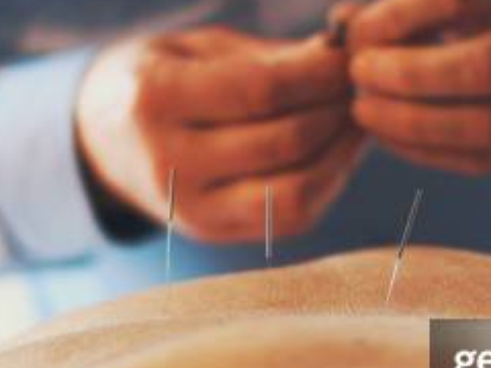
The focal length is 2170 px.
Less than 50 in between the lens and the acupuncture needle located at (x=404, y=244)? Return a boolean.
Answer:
true
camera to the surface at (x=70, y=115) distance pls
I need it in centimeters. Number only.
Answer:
83.8
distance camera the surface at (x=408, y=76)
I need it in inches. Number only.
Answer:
31.8
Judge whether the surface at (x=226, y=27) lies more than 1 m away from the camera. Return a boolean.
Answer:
false
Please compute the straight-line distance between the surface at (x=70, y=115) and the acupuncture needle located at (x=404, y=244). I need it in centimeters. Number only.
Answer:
13.8
